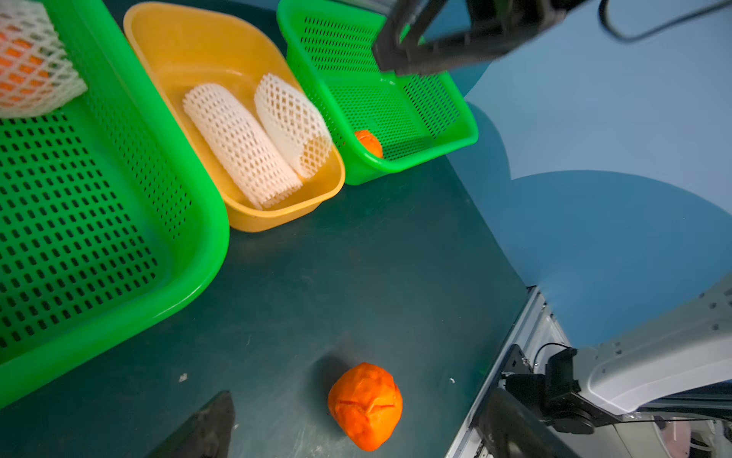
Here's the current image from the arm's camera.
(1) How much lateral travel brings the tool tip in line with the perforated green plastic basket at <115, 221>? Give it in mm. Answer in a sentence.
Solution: The lateral shift required before the jaws line up with the perforated green plastic basket at <115, 221> is 220mm left.
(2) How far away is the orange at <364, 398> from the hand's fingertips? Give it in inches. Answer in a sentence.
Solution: The orange at <364, 398> is located 6.9in from the end effector's fingertips.
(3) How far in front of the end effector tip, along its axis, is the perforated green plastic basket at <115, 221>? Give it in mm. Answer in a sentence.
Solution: Looking down the gripper's axis, the fingertips are behind the perforated green plastic basket at <115, 221> by 150mm.
